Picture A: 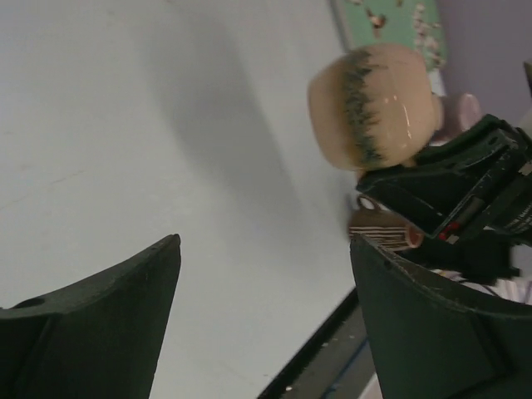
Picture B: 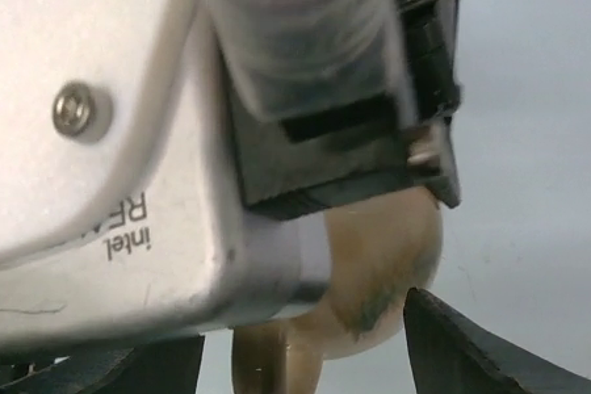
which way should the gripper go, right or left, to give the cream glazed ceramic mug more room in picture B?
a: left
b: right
a

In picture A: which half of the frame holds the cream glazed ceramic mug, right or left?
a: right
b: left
a

